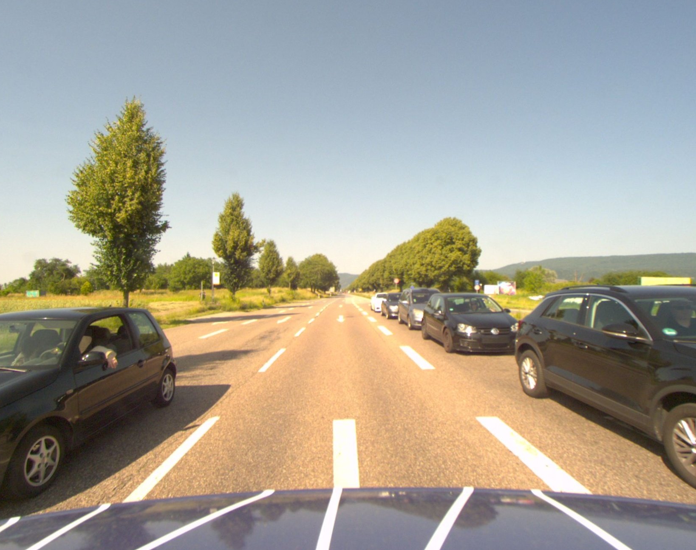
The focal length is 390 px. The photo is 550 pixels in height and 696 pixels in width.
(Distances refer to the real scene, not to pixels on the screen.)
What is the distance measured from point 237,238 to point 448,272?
163ft

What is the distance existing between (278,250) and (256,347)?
1924 inches

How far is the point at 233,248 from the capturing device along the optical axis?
36895 millimetres

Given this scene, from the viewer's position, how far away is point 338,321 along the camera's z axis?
2053 centimetres

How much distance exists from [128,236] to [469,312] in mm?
15814

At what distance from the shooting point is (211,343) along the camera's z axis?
1275 cm

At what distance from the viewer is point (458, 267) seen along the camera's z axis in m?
77.4

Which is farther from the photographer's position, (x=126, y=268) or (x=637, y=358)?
(x=126, y=268)

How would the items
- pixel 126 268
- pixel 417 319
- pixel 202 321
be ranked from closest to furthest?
1. pixel 417 319
2. pixel 126 268
3. pixel 202 321

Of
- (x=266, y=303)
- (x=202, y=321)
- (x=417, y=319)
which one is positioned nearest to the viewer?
(x=417, y=319)

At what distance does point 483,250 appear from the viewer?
78.5 meters

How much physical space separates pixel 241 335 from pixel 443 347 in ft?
27.6

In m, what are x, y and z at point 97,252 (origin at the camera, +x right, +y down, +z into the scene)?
(-11.99, -1.06, 18.34)

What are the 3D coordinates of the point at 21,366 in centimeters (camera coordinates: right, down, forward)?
(-352, 98, 403)

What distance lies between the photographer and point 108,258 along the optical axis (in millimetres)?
18634

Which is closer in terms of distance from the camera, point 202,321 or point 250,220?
point 202,321

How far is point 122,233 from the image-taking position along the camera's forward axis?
17.9m

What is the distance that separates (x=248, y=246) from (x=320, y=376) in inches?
1269

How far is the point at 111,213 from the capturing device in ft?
56.6

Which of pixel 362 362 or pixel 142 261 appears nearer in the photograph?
pixel 362 362

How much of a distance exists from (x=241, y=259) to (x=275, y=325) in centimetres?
2029

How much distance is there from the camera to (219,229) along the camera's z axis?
3873 centimetres

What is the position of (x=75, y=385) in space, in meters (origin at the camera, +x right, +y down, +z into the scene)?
(-2.45, 1.00, 3.38)
